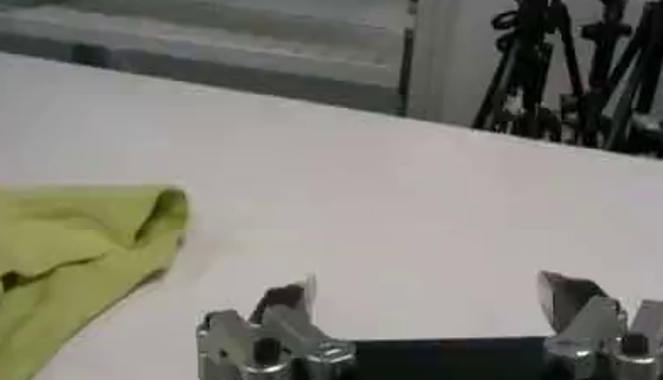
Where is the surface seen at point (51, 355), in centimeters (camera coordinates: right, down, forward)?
(-12.9, 7.7, 28.5)

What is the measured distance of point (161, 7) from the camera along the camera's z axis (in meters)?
1.44

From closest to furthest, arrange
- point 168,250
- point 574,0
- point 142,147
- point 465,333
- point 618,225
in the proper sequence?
point 465,333 < point 168,250 < point 618,225 < point 142,147 < point 574,0

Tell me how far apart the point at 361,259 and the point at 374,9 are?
1165mm

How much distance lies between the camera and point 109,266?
1.145 feet

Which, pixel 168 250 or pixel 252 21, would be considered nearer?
pixel 168 250

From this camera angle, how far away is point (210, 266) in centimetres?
35.5

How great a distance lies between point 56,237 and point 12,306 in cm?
6.5

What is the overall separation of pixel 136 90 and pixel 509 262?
0.48m

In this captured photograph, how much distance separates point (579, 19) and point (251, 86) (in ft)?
2.95

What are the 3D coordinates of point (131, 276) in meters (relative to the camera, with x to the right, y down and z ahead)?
(-0.112, 0.049, 0.341)

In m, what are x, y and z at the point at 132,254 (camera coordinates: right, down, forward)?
(-0.118, 0.038, 0.361)

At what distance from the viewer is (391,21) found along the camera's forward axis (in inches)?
55.57

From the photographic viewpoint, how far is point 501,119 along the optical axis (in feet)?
3.78

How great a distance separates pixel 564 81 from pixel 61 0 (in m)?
1.28

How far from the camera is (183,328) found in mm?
304

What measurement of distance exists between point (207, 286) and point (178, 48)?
0.94 m

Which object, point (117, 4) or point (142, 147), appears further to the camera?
point (117, 4)

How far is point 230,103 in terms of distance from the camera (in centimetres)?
64.2

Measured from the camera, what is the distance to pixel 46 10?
134.4cm

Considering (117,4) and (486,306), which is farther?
(117,4)

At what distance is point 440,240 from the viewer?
1.284 feet

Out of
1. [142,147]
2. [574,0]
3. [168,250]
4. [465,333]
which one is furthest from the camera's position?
[574,0]
